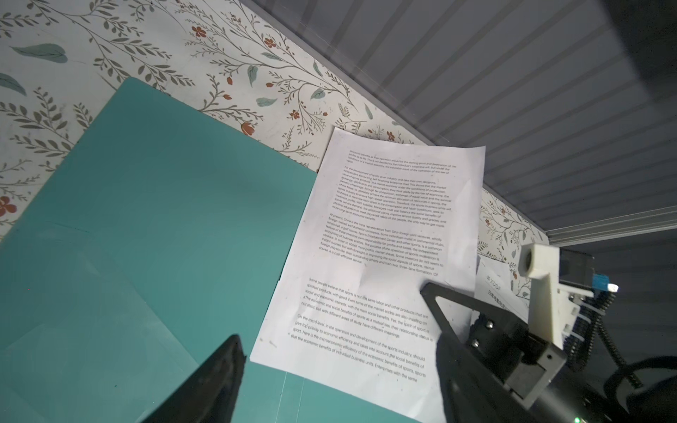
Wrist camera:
| the spot at pixel (x=350, y=137)–the sheet near (x=385, y=238) distance (m) | 0.169 |
| estimated depth of the sheet near (x=385, y=238) (m) | 0.300 |
| farther one between the spot at pixel (x=350, y=137) and the spot at pixel (x=129, y=114) | spot at pixel (x=350, y=137) |
| direct distance the spot at pixel (x=129, y=114)–the spot at pixel (x=611, y=252) (m) | 1.024 |
| camera depth of the spot at pixel (x=468, y=332) (m) | 0.236 |
| the spot at pixel (x=611, y=252) z-depth (m) | 0.626 |
